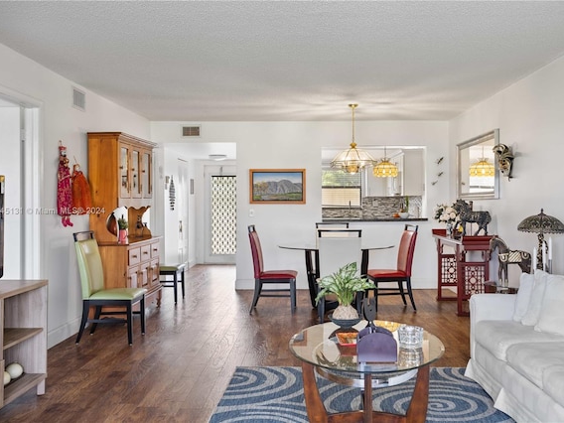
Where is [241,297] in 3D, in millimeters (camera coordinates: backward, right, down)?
(-6764, -546, 1170)

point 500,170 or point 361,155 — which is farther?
point 361,155

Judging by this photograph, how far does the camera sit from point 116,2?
3.06 meters

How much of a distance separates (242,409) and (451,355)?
6.22 ft

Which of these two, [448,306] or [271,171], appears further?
[271,171]

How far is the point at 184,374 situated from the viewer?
12.1 feet

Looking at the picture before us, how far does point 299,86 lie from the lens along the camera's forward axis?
16.9ft

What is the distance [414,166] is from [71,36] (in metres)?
6.26

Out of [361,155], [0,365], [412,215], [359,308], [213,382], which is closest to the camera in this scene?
[0,365]

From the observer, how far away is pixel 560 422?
2.27m

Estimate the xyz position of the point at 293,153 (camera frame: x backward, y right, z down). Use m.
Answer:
(-7.29, 0.17, -0.86)

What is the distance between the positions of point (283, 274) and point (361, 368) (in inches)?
133

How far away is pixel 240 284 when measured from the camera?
7.35m

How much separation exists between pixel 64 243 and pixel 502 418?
403 cm

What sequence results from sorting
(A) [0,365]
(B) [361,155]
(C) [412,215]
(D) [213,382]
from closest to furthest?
(A) [0,365]
(D) [213,382]
(B) [361,155]
(C) [412,215]

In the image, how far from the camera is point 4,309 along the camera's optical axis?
3.33 m

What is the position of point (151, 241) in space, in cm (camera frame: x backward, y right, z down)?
(-591, -154, 36)

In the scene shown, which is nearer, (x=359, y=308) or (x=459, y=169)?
(x=359, y=308)

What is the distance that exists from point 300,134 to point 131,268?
3235mm

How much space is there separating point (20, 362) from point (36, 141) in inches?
78.8

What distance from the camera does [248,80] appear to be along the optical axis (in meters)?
4.92

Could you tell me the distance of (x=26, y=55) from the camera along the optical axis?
13.6 ft

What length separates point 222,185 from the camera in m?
10.5
